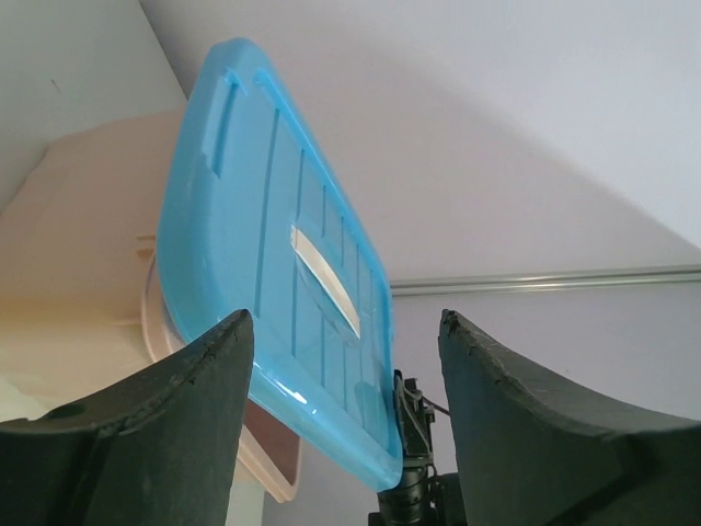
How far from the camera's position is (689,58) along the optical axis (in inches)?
21.88

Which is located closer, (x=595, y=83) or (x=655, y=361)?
(x=595, y=83)

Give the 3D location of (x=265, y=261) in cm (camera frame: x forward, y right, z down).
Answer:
(25.5, -4.6, -0.1)

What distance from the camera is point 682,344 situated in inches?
35.52

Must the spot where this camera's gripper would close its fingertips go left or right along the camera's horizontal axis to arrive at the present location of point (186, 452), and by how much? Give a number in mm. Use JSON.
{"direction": "left", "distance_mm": 29}

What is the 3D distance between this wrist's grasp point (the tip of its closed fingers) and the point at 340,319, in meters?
0.21

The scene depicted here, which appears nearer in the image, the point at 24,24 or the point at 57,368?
the point at 57,368

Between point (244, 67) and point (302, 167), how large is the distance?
3.52 inches

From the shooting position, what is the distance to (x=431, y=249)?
2.951 feet

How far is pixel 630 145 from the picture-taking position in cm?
67.8

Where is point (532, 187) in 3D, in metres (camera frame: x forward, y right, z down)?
(0.757, 0.294, -0.121)

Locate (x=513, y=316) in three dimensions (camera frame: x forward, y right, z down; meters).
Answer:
(0.967, 0.335, 0.109)

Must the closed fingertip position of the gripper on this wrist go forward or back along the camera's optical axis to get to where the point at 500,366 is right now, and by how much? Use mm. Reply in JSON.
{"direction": "back", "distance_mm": 53}

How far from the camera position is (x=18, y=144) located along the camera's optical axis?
0.31 meters

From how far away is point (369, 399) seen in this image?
0.38m

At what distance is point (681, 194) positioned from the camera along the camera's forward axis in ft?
2.53

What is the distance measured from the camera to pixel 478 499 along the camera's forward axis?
10.3 cm

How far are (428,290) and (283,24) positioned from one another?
629 mm

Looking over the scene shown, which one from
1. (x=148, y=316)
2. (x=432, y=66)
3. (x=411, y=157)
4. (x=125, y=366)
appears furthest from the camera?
(x=411, y=157)

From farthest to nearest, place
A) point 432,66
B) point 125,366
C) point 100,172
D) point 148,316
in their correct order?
point 432,66
point 100,172
point 125,366
point 148,316

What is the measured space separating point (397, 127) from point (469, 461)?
0.59m

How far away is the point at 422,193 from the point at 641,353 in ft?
1.80

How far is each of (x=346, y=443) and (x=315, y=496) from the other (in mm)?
606

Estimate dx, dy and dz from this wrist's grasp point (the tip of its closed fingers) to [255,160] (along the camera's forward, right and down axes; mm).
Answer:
(124, -53, -78)

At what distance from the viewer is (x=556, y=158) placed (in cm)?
70.0

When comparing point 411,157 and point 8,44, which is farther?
point 411,157

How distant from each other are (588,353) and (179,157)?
0.91 meters
